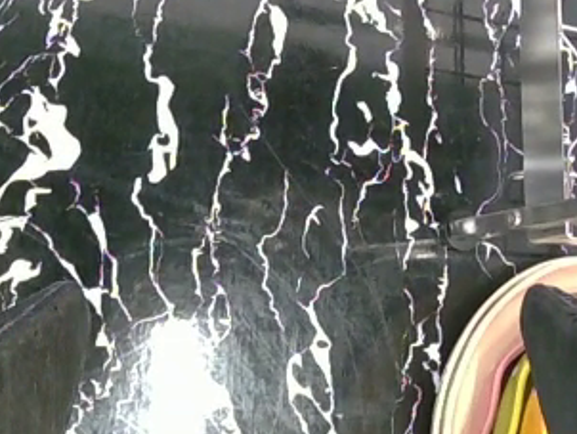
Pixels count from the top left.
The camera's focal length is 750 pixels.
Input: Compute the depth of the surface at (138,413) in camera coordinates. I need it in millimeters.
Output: about 348 millimeters
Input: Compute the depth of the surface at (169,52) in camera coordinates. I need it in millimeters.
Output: about 371 millimeters
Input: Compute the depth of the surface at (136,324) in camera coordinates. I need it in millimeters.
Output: about 352 millimeters
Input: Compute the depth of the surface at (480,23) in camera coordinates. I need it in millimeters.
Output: about 439 millimeters
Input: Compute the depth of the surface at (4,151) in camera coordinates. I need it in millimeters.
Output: about 340 millimeters
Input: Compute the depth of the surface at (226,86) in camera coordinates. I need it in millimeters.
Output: about 379 millimeters
